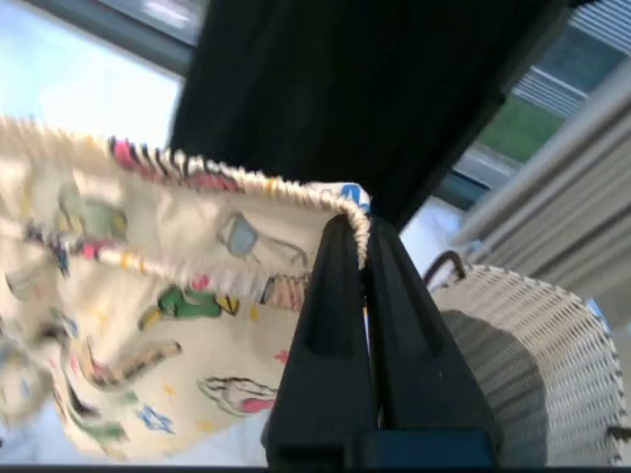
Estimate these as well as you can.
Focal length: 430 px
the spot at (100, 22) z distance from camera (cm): 127.4
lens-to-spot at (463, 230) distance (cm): 127.4
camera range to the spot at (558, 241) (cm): 112.7
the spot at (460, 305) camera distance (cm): 79.0
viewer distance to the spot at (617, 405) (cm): 60.9
